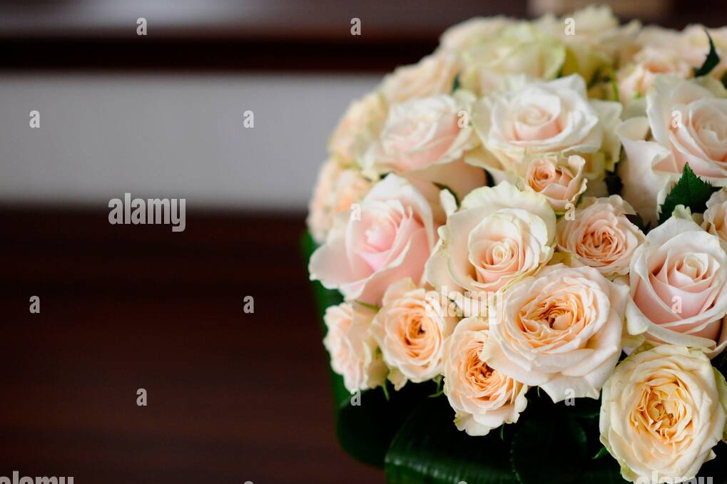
Guess how far the green leaf at pixel (686, 194) is from the lens. [mm] Answer in a sentence. Answer: That's 451 mm.
How do the rose bloom at pixel (691, 144) and point (15, 426) compare, which is closer to the camera? Answer in a sentence. Answer: Pretty sure it's the rose bloom at pixel (691, 144).
Could you estimate how far the pink rose at pixel (377, 243) is from the camera? [mm] Answer in a sentence. Answer: It's about 478 mm away.
So how far is point (173, 359) from the pink rose at pixel (377, 243)? [mm] Answer in a sentence. Answer: They're about 354 mm apart.
If I'm looking through this camera, how far away is point (482, 124)? [mm] Answer in a sentence. Answer: Point (482, 124) sits about 482 mm away.
